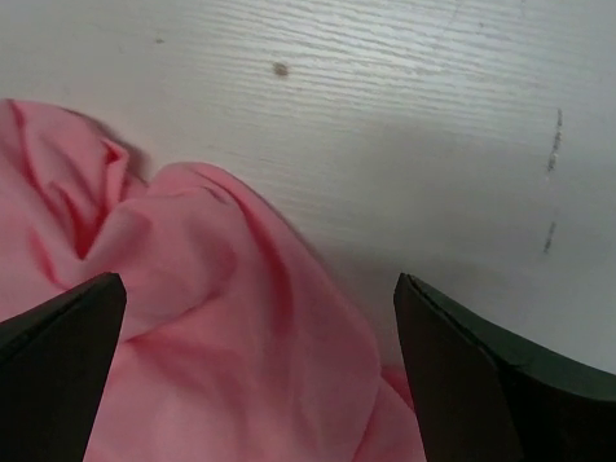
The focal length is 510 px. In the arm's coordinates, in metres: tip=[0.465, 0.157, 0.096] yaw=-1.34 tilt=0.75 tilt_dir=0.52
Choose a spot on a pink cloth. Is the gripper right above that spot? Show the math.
Pink cloth: pixel (203, 338)
Spot straight below the gripper: (310, 237)
Error right in the picture ≈ -0.050 m
Error up in the picture ≈ -0.051 m
Picture right, in the arm's axes = (cos(yaw), sin(yaw)) = (cos(-1.34), sin(-1.34)) = (0.229, -0.973)
Picture up, in the arm's axes = (-sin(yaw), cos(yaw)) = (0.973, 0.229)
Move = error right × picture right + error up × picture up = -0.050 × (0.229, -0.973) + (-0.051) × (0.973, 0.229) = (-0.061, 0.037) m
Goal = tip + move = (0.465, 0.157) + (-0.061, 0.037) = (0.404, 0.194) m
Distance to move = √((-0.061)² + 0.037²) = 0.071 m
Lined up (within 0.02 m)? 0.071 ≥ 0.02, so no
